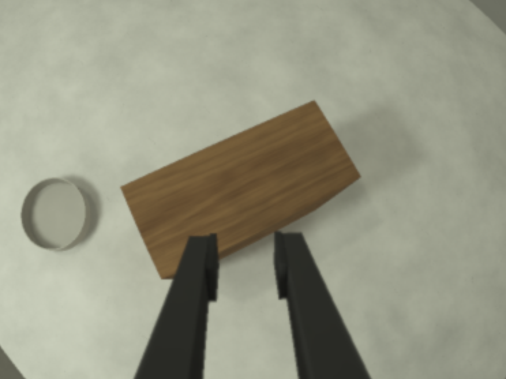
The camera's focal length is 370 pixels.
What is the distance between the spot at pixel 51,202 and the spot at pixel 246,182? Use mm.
248
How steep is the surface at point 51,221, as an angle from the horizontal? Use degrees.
0
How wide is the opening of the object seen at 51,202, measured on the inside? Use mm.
78
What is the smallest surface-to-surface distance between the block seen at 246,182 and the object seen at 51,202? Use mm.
67
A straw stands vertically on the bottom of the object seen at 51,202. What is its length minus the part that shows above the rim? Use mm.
17
